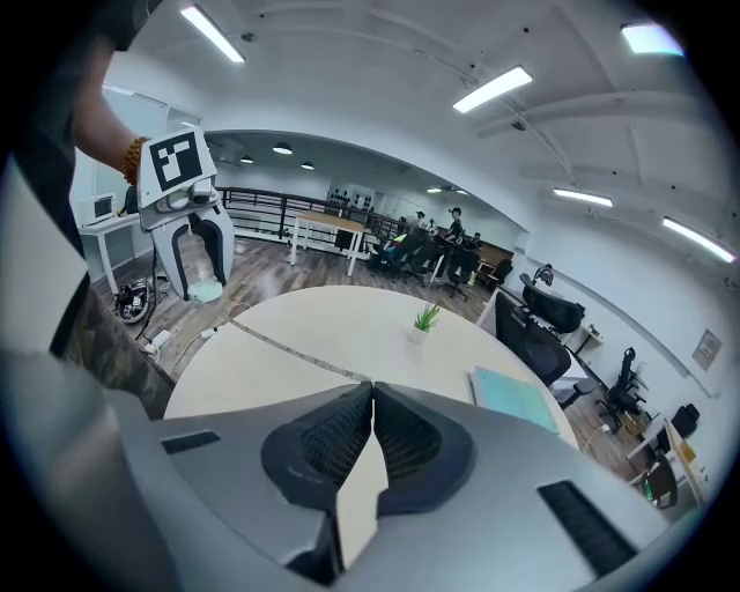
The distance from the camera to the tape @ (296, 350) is 34 cm.
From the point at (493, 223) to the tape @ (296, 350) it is 600 cm.
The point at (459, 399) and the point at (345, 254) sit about 354 cm from each other.
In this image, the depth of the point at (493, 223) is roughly 442 cm.
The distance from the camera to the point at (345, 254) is 359 cm.
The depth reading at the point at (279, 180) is 358 cm.
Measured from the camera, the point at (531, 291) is 60 cm away.
